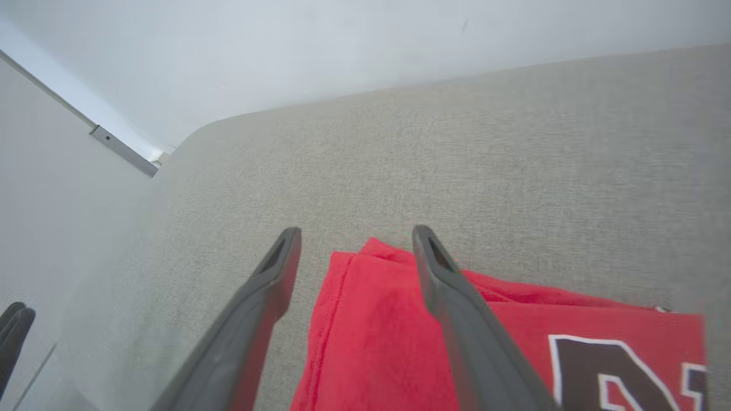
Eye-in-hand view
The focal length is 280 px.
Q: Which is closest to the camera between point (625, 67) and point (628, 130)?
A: point (628, 130)
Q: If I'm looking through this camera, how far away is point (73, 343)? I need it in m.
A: about 0.361 m
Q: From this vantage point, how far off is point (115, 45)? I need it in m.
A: about 0.660 m
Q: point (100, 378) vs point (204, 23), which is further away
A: point (204, 23)
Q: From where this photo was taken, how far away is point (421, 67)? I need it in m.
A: about 0.512 m
